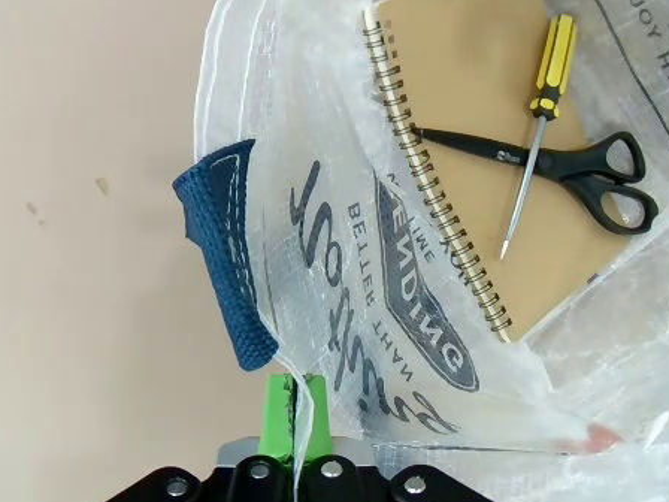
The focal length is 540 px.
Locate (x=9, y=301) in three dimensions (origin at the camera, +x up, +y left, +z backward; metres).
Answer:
(-0.037, 0.246, -0.356)

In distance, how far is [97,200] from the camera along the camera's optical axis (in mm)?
351

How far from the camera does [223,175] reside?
12.3 cm

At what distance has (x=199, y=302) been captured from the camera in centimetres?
36.5

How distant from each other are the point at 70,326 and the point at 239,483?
318 mm

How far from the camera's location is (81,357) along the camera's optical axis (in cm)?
36.6

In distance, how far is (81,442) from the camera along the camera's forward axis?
1.229 ft

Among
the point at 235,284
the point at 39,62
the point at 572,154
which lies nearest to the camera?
the point at 235,284

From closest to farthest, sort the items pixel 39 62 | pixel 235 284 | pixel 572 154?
pixel 235 284, pixel 572 154, pixel 39 62

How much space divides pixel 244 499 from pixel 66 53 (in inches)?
13.86

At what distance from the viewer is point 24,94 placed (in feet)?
1.10

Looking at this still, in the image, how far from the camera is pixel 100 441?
1.231 ft

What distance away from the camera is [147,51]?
1.109 ft

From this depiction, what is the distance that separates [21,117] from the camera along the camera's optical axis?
338 mm

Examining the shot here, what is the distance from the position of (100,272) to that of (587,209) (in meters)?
0.31

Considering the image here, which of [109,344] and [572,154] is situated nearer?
[572,154]

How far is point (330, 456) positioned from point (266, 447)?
16mm

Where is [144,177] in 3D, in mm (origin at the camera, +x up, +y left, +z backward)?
(51, 130, -351)

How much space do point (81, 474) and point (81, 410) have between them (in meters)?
0.06

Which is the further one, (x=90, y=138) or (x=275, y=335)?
(x=90, y=138)

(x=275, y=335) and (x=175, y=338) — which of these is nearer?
(x=275, y=335)

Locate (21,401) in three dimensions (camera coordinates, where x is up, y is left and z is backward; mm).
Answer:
(-118, 248, -367)

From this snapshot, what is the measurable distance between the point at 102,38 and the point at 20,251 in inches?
6.55
